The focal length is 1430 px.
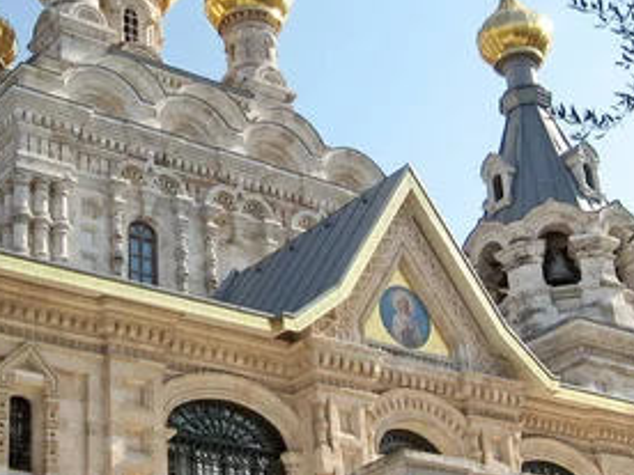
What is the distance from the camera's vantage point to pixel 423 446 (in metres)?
18.5

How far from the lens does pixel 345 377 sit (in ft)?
58.1

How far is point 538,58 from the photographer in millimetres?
34789

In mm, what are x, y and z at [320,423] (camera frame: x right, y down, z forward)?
(34, 2210, 17146)

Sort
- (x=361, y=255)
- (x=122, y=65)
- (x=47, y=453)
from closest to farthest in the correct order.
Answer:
(x=47, y=453) → (x=361, y=255) → (x=122, y=65)

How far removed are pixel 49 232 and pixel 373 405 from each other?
27.1ft

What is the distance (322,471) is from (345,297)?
7.60 feet

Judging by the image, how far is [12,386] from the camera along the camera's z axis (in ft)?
49.9

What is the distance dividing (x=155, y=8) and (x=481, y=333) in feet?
47.2

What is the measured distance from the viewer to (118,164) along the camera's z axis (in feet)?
84.2

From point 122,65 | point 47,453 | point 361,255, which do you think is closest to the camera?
point 47,453

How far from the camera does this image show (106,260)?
80.5 ft

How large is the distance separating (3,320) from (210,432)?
2.87 meters

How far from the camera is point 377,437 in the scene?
17.8 meters

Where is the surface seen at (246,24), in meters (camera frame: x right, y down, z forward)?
(-1.56, -4.77, 31.74)

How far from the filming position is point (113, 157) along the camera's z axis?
1011 inches

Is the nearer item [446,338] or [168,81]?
[446,338]

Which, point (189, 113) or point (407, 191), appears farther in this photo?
point (189, 113)

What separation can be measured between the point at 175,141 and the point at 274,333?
1006cm

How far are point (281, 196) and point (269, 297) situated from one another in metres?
8.00

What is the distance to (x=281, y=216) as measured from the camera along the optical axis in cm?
2728

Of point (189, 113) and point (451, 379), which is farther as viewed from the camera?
point (189, 113)

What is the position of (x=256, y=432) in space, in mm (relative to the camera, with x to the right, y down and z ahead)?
(-732, 2328, 17159)
